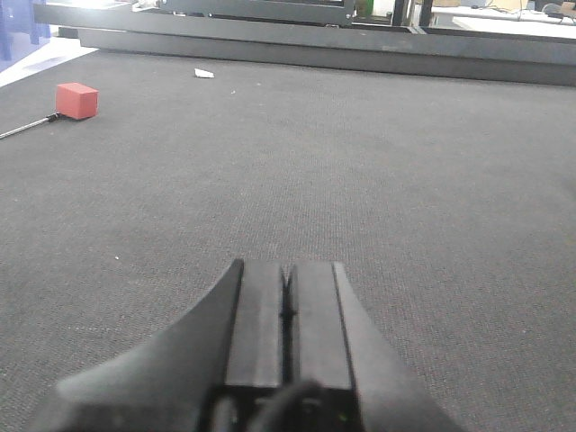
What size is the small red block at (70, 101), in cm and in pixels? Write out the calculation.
Physical size ≈ 5.1 cm
Opposite edges: (56, 101), (96, 101)
Size in the image = 96 - 56 = 40 px
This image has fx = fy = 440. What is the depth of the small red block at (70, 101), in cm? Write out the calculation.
Depth = focal length * physical size / size in the image = 440 * 5.1 / 40 = 56.1 cm
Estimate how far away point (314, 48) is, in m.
0.926
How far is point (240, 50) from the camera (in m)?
0.934
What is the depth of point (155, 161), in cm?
48.2
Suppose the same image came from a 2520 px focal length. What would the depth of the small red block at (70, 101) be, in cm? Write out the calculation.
Depth = focal length * physical size / size in the image = 2520 * 5.1 / 40 = 321.3 cm
